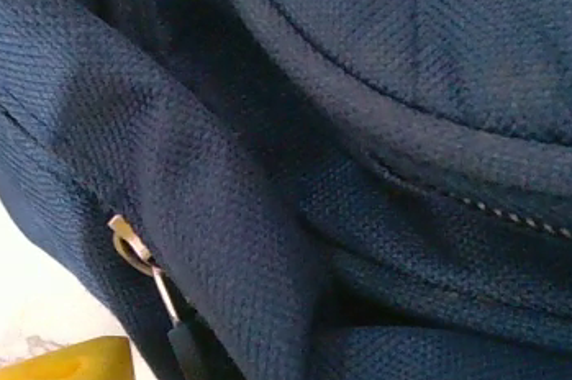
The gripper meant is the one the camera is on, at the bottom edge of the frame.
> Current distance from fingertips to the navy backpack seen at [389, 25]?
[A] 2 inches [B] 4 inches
A
